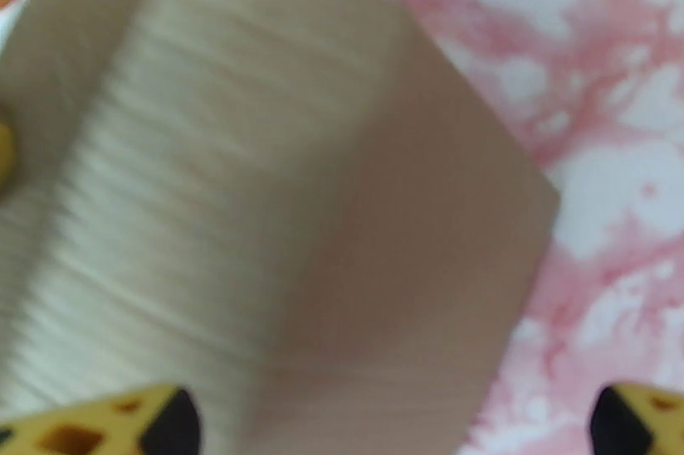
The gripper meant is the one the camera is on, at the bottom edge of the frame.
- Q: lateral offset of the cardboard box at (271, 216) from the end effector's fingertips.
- left 3.0 centimeters
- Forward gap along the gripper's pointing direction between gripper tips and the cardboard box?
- 4.4 centimeters
